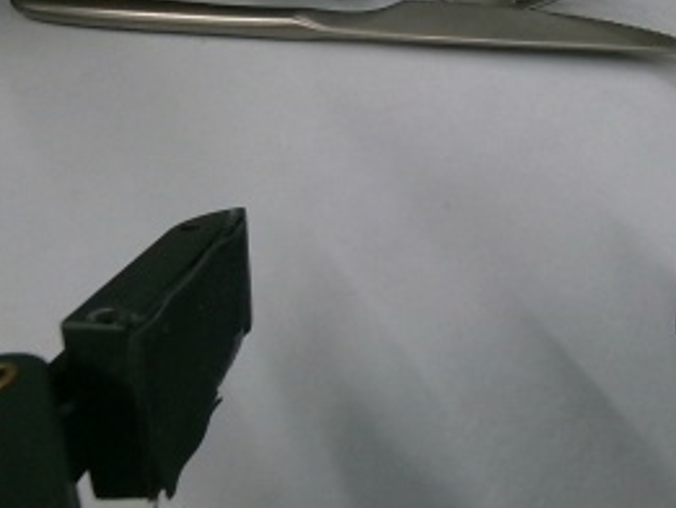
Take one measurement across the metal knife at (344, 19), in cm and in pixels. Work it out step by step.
Physical span ≈ 22.3 cm
Edge pixels: (11, 1), (675, 37)
Span in pixels = √((675 - 11)² + (37 - 1)²) = 665 px
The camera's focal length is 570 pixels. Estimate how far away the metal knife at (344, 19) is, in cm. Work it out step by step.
Depth = focal length · physical span / span in pixels = 570 · 22.3 / 665 = 19.1 cm
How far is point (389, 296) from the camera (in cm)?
13.0
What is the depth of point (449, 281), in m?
0.13
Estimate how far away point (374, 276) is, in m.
0.13
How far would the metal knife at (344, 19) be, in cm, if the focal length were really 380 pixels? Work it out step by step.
Depth = focal length · physical span / span in pixels = 380 · 22.3 / 665 = 12.7 cm
